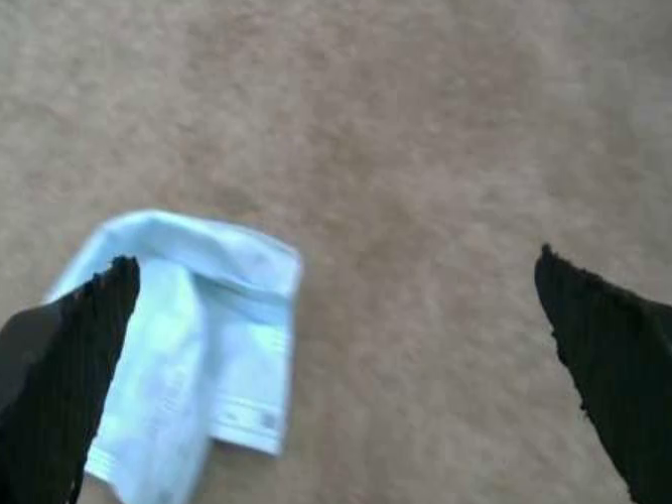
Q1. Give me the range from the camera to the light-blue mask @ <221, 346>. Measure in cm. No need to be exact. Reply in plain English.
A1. The light-blue mask @ <221, 346> lies at roughly 21 cm from the camera.

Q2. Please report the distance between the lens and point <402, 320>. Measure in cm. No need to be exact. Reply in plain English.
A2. The scene depth at point <402, 320> is 26 cm.

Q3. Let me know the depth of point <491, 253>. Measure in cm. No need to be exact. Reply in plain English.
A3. The range from the camera to point <491, 253> is 29 cm.

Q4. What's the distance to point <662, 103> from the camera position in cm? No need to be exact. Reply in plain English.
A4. The camera is separated from point <662, 103> by 38 cm.

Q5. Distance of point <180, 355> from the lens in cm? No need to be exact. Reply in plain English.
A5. The range from the camera to point <180, 355> is 20 cm.

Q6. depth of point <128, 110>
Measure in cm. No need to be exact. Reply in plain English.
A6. From the lens, point <128, 110> is about 28 cm away.

